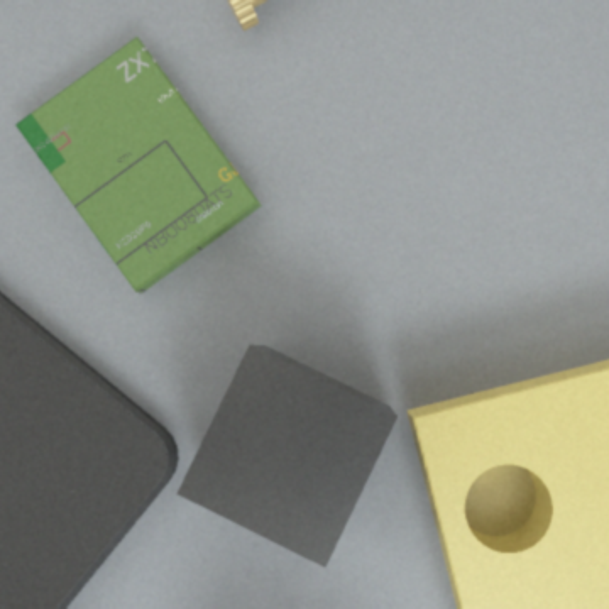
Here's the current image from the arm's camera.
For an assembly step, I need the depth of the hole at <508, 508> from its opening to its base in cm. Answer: Roughly 2.0 cm
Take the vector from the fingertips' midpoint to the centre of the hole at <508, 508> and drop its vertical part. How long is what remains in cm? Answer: Roughly 4.3 cm
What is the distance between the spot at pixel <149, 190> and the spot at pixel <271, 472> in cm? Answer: Roughly 8.7 cm
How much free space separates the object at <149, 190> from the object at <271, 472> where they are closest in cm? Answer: Roughly 3.3 cm
